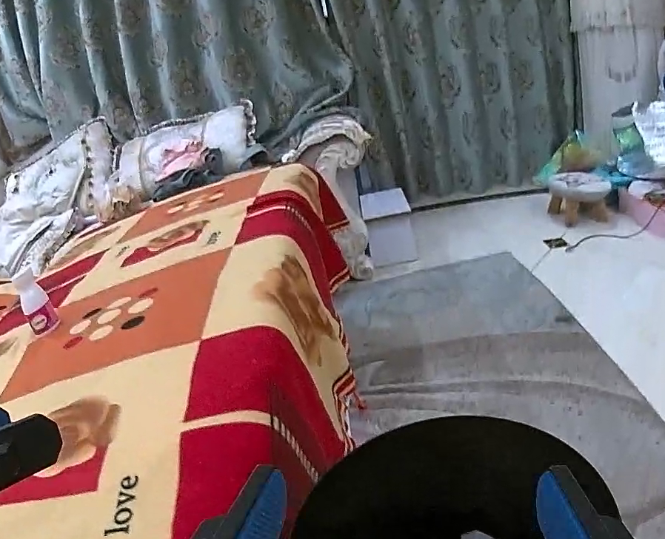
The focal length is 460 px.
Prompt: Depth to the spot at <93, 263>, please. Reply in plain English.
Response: The spot at <93, 263> has a depth from the camera of 86 centimetres.

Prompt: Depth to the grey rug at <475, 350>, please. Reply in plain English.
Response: The grey rug at <475, 350> has a depth from the camera of 107 centimetres.

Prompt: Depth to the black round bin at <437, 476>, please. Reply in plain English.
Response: The black round bin at <437, 476> has a depth from the camera of 31 centimetres.

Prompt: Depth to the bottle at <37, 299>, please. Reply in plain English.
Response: The bottle at <37, 299> has a depth from the camera of 60 centimetres.

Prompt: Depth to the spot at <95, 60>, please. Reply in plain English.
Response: The spot at <95, 60> has a depth from the camera of 178 centimetres.

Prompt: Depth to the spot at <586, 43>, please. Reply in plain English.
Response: The spot at <586, 43> has a depth from the camera of 177 centimetres.

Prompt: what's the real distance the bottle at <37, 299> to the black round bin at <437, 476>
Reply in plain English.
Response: The direct distance between the bottle at <37, 299> and the black round bin at <437, 476> works out to 63 centimetres.

